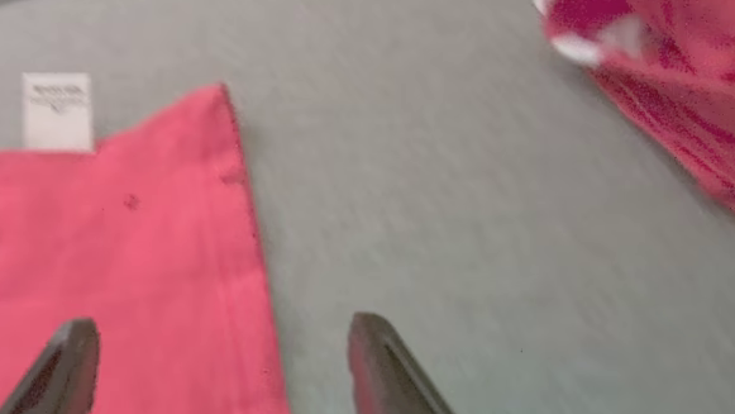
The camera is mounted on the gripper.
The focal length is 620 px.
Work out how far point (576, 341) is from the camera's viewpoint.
19.6 cm

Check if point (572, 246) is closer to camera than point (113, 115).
yes

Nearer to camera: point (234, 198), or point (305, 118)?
point (234, 198)

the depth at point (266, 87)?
27.2 cm

